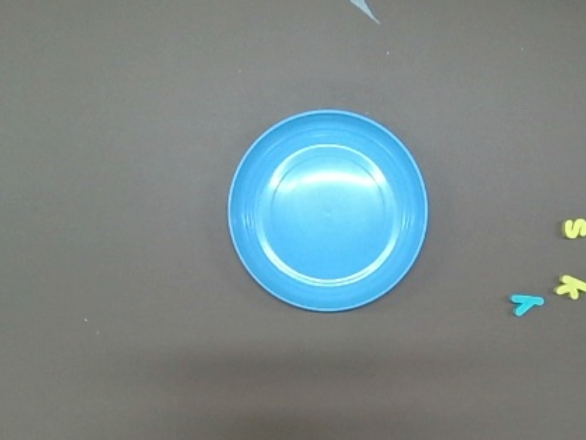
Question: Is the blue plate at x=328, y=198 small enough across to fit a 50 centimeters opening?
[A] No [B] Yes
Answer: B

